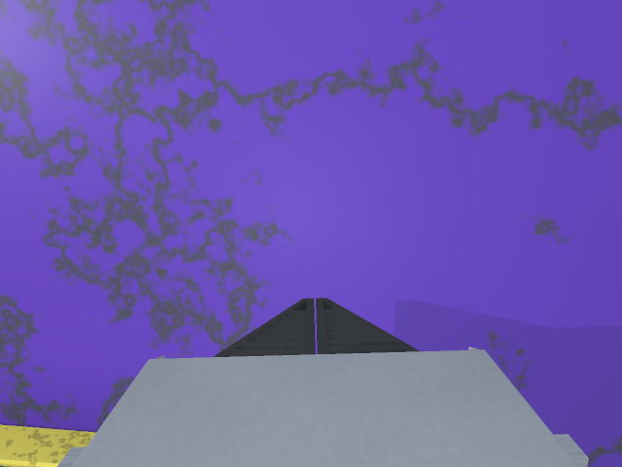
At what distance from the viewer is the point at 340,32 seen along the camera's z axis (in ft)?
0.415

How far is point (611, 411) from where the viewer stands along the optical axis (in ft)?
0.555

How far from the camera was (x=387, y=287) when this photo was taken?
151 millimetres

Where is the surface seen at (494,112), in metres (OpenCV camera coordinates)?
(0.067, -0.044, 0.134)

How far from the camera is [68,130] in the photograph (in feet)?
0.438

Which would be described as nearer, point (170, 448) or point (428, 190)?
point (170, 448)

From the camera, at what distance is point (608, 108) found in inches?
5.29

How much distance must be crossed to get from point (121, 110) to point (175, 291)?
71 mm

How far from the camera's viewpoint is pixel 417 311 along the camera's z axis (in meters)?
0.154

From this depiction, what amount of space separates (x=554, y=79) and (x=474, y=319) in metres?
0.096

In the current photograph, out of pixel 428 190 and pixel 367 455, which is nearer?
pixel 367 455

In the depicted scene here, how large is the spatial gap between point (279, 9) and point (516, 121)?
0.305 ft

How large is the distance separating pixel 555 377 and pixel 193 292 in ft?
0.530

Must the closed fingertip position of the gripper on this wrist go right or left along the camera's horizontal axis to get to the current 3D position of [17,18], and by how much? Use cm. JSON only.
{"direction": "left", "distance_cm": 10.0}

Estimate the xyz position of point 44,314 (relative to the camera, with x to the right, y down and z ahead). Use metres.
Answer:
(-0.110, 0.033, 0.152)

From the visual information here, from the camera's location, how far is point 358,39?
0.127m

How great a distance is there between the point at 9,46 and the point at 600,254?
23.2 centimetres

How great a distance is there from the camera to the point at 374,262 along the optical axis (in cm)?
14.8

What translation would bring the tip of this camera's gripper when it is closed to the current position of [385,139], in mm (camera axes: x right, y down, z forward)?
(26, -62, 17)

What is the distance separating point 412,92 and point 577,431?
0.172m

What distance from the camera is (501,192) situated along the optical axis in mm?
142

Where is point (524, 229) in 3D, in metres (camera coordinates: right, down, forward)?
(0.084, -0.002, 0.146)

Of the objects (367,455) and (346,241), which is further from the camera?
(346,241)

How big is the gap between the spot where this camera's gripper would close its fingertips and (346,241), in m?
0.039

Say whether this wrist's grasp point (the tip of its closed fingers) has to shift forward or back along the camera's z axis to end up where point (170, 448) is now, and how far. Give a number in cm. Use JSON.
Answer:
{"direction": "back", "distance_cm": 8.2}
